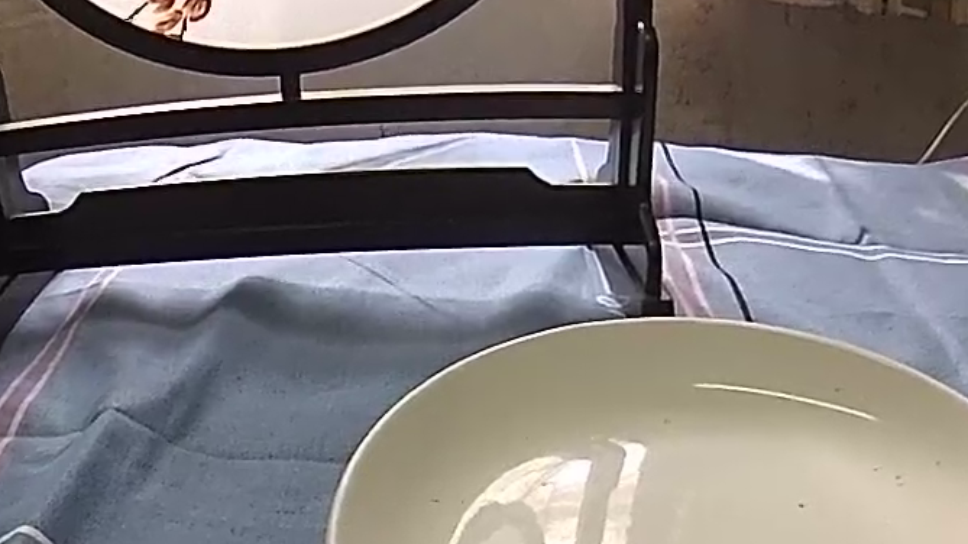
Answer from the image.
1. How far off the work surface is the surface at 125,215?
Its height is 0.040 metres.
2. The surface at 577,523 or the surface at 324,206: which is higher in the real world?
The surface at 324,206 is higher.
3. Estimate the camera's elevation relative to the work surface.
The camera is at 0.200 metres.
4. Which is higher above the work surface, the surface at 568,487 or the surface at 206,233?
It's the surface at 206,233.
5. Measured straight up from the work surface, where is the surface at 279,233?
It's 0.028 metres up.
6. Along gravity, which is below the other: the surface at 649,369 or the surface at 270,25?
It's the surface at 649,369.
